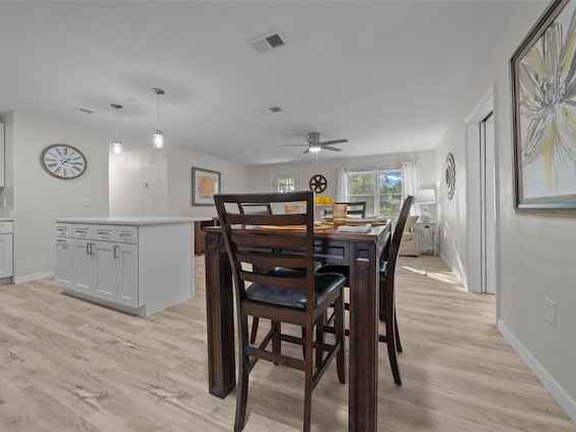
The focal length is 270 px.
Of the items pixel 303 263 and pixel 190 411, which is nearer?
pixel 303 263

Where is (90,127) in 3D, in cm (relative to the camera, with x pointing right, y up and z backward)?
(-317, 143, -435)

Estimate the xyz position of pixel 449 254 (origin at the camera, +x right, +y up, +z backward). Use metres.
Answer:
(2.64, -0.62, -4.25)

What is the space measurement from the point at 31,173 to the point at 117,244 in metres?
2.51

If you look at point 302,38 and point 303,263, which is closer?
point 303,263

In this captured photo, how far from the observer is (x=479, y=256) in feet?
9.61

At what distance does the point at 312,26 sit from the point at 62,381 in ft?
9.32

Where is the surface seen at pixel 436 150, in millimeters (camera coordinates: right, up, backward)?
(3331, 1459, -5843)

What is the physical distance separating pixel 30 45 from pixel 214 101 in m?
1.65

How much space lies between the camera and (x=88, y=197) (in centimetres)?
442

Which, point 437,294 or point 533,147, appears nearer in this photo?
point 533,147

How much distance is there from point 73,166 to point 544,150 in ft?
18.2

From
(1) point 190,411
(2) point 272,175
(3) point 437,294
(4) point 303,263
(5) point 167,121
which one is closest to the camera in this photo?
(4) point 303,263

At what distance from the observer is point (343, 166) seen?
6.91 meters

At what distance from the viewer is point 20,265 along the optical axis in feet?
12.0

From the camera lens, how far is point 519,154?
5.61ft

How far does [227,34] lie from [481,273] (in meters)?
3.46

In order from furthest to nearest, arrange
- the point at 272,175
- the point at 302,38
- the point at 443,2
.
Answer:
the point at 272,175
the point at 302,38
the point at 443,2

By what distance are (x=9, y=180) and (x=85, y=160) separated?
95 cm

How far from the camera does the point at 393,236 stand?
4.84 ft

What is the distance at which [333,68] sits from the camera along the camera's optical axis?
2563 millimetres

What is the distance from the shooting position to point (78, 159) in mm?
4301

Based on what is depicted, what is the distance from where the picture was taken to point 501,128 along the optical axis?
2.05m
